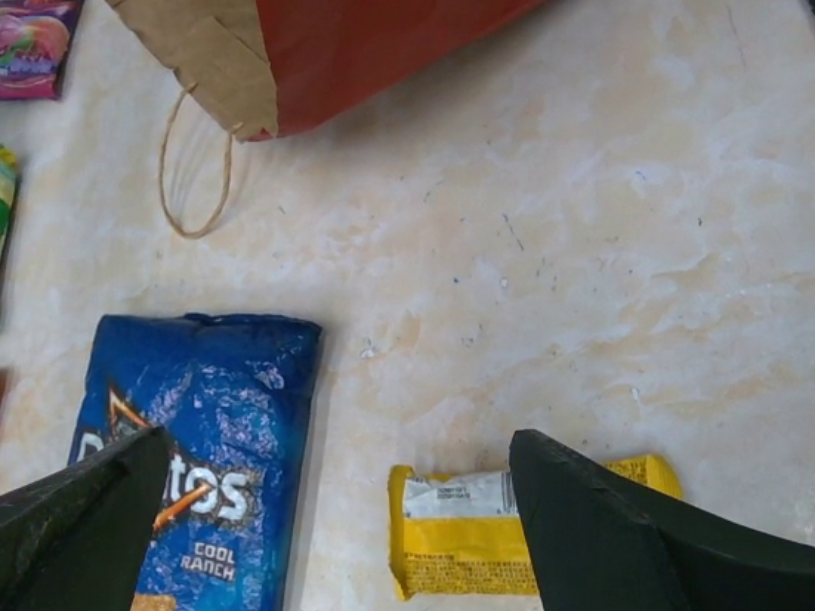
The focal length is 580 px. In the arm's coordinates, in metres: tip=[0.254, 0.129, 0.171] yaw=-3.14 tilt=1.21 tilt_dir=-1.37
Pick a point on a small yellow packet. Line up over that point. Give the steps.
Small yellow packet: pixel (457, 534)
Spot straight below the gripper: (478, 478)
Error right in the image ≈ -0.011 m
Error up in the image ≈ -0.026 m
Image right, in the arm's axes = (cos(yaw), sin(yaw)) = (cos(-3.14), sin(-3.14)) = (-1.000, -0.002)
Image up, in the arm's axes = (-sin(yaw), cos(yaw)) = (0.002, -1.000)
Move = error right × image right + error up × image up = -0.011 × (-1.000, -0.002) + (-0.026) × (0.002, -1.000) = (0.011, 0.026) m
New position = tip + move = (0.254, 0.129) + (0.011, 0.026) = (0.265, 0.155) m
Length of the move = √(0.011² + 0.026²) = 0.028 m
Lined up before moving (within 0.02 m)? 0.028 ≥ 0.02, so no
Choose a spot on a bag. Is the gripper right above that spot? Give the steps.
Bag: pixel (342, 56)
Spot straight below the gripper: (478, 478)
Error right in the image ≈ -0.021 m
Error up in the image ≈ 0.163 m
Image right, in the arm's axes = (cos(yaw), sin(yaw)) = (cos(-3.14), sin(-3.14)) = (-1.000, -0.002)
Image up, in the arm's axes = (-sin(yaw), cos(yaw)) = (0.002, -1.000)
Move = error right × image right + error up × image up = -0.021 × (-1.000, -0.002) + 0.163 × (0.002, -1.000) = (0.021, -0.163) m
New position = tip + move = (0.254, 0.129) + (0.021, -0.163) = (0.275, -0.034) m
Length of the move = √(0.021² + (-0.163)²) = 0.164 m
Lined up (within 0.02 m)? 0.164 ≥ 0.02, so no
